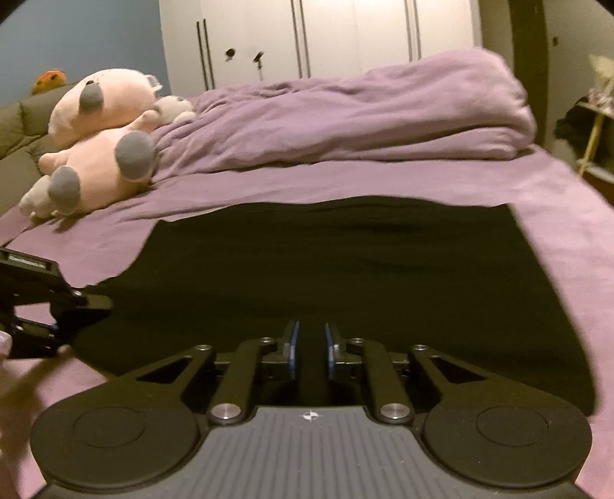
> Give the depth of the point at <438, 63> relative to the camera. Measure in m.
0.526 m.
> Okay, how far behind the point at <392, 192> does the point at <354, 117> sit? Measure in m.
0.150 m.
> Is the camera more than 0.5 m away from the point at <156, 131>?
Yes.
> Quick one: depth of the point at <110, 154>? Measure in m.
0.531 m.
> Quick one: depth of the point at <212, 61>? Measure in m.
1.793 m.
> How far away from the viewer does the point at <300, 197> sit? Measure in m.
0.412 m.
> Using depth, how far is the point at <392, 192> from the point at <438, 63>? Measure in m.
0.451 m.
